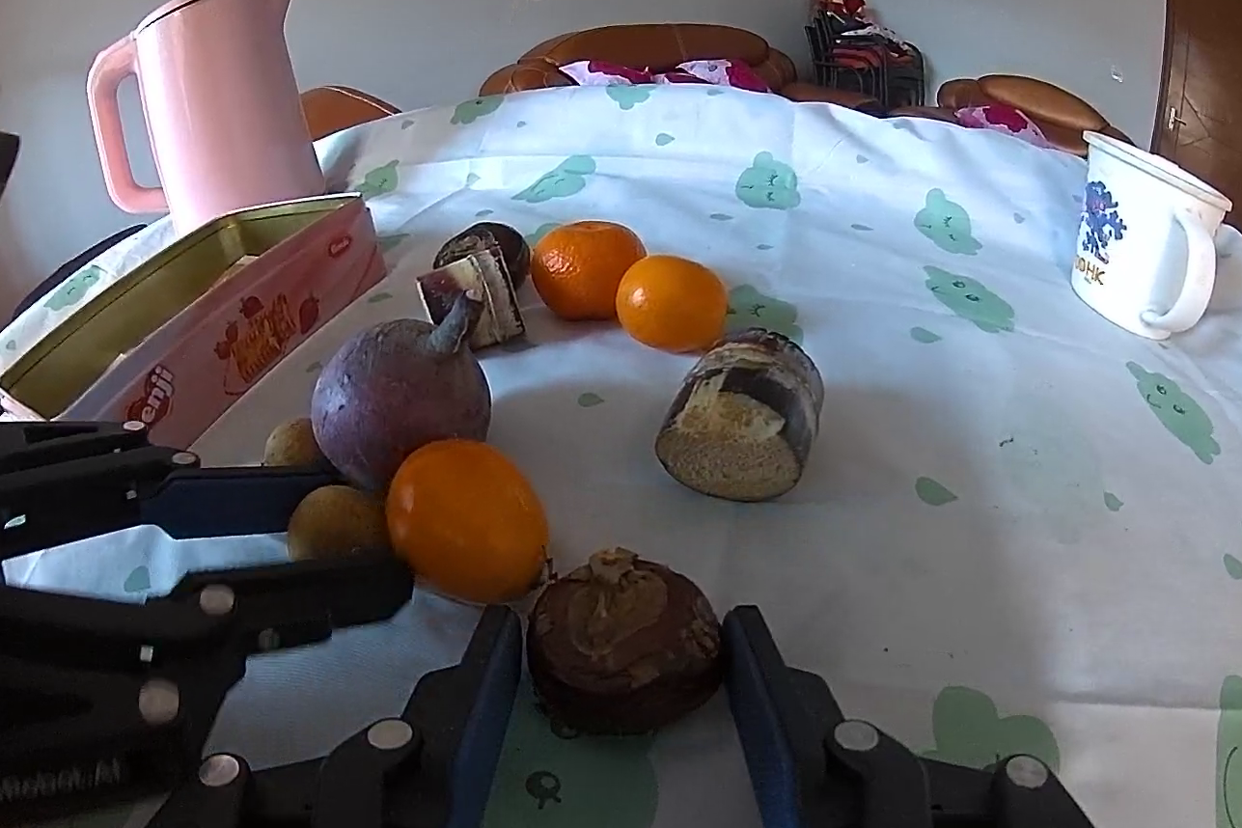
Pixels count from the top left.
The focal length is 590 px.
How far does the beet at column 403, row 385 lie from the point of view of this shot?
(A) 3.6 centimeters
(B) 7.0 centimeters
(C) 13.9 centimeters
C
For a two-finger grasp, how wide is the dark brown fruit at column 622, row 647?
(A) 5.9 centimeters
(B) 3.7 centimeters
B
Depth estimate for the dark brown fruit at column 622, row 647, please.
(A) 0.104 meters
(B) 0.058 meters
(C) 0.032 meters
A
